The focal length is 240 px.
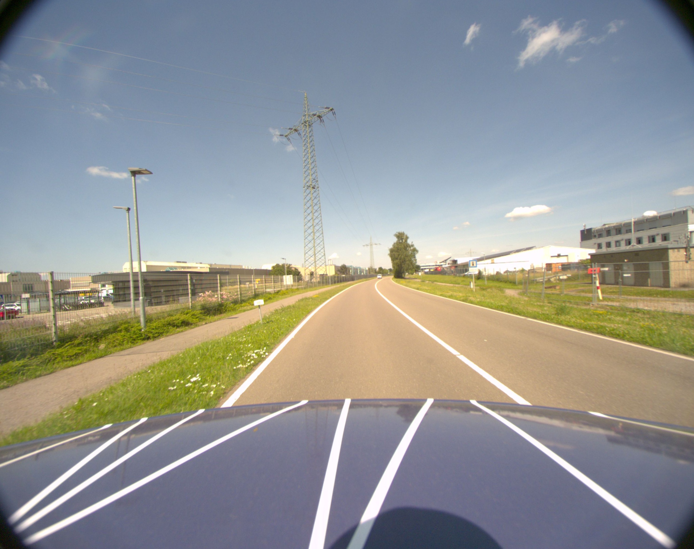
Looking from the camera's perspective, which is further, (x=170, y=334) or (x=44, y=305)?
(x=170, y=334)

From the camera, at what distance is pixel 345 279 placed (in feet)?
218

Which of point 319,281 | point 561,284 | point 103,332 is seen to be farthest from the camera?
point 319,281

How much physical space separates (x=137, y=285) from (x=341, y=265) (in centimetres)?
6585

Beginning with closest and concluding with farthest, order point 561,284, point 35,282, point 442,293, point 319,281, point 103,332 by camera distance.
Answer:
point 35,282 < point 103,332 < point 442,293 < point 561,284 < point 319,281

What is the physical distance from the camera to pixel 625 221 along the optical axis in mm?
67125

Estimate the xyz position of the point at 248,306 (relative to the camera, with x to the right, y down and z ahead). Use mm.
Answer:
(-6300, 1837, 15369)

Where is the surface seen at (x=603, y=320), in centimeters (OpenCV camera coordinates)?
(794, 135, 757)

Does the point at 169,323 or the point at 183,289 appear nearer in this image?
the point at 169,323

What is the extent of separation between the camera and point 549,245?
6529 centimetres

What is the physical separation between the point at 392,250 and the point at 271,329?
73.9 meters

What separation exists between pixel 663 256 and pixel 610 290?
4.11 meters

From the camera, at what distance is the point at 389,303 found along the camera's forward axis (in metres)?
13.9

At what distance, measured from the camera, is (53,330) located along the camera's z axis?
19.0ft

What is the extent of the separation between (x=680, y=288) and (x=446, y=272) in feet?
200

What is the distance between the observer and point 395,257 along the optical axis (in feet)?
253

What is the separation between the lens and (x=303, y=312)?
11.0 m

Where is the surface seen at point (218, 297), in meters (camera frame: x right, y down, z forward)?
(-7.08, 1.08, 13.27)

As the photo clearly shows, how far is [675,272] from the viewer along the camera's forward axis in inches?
743

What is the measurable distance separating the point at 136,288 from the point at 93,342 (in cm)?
169

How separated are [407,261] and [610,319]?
6833cm

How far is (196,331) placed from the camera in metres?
9.04

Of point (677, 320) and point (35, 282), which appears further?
point (677, 320)
